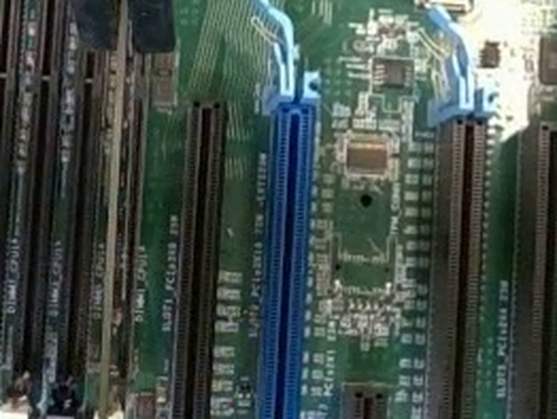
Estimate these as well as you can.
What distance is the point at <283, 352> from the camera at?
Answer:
About 19.0 cm.
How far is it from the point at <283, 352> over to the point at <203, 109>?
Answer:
About 5.9 cm.
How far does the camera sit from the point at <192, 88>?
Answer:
About 20.3 cm.
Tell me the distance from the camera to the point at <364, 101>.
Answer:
About 20.8 cm.
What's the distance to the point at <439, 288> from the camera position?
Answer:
About 20.1 cm.
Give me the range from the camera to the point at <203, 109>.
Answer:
About 19.7 cm.
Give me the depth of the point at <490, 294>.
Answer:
About 20.6 cm.
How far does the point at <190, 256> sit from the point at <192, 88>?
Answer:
About 4.1 cm.
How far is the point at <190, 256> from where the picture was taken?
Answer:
About 19.4 cm.
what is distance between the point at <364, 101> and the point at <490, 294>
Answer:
About 5.6 cm.
